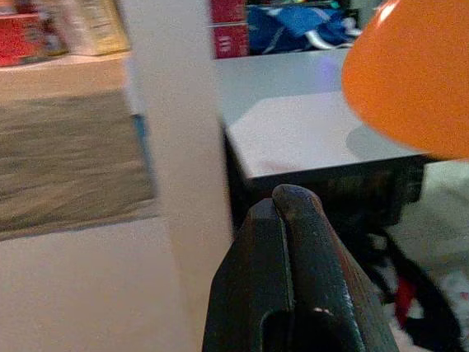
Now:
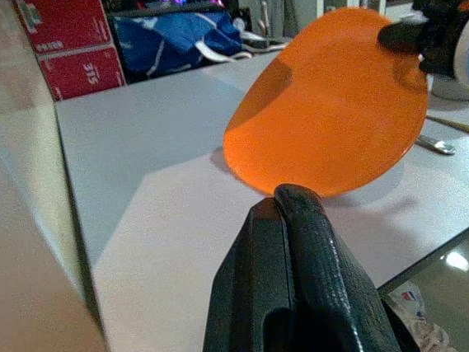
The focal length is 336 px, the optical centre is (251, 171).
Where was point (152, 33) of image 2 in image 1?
[274, 20]
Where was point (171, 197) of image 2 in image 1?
[277, 111]
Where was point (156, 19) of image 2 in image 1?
[280, 9]
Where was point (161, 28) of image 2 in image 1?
[282, 17]
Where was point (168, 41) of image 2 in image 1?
[286, 28]
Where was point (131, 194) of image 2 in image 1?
[251, 107]
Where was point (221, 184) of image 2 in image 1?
[313, 108]
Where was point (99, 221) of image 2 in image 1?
[230, 115]
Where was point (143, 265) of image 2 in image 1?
[258, 133]
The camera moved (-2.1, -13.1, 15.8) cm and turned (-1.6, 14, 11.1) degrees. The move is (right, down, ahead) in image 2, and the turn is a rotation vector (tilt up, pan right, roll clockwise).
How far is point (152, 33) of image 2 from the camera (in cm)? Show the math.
Same point in image 1: (274, 20)
Lens distortion: small
Corrected for the turn = (274, 20) rotated by (1.6, -14, -11.1) degrees = (160, 11)
Shift in y = 11 - 33 = -22 px
Pixels from centre = 11 - 171 = -160 px
Depth = (focal length · move down - pixels from centre · move ahead) / shift = (336 · (-13.1) - (-160) · 15.8) / (-22) = (-4401.6 - (-2528)) / (-22) = -1873.6 / (-22) = 85.2 cm
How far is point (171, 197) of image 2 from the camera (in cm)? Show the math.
Same point in image 1: (277, 111)
Lens distortion: small
Corrected for the turn = (277, 111) rotated by (1.6, -14, -11.1) degrees = (181, 104)
Shift in y = 104 - 197 = -93 px
Pixels from centre = 104 - 171 = -67 px
Depth = (focal length · move down - pixels from centre · move ahead) / shift = (336 · (-13.1) - (-67) · 15.8) / (-93) = (-4401.6 - (-1058.6)) / (-93) = -3343 / (-93) = 35.9 cm
